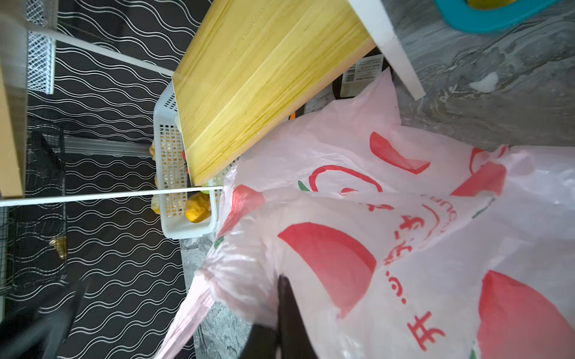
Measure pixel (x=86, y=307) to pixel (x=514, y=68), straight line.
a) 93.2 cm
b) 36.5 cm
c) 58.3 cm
a
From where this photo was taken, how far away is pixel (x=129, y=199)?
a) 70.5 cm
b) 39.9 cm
a
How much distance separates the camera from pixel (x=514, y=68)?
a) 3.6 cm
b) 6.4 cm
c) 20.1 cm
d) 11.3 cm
c
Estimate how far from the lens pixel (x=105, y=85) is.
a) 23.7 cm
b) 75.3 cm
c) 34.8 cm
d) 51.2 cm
d
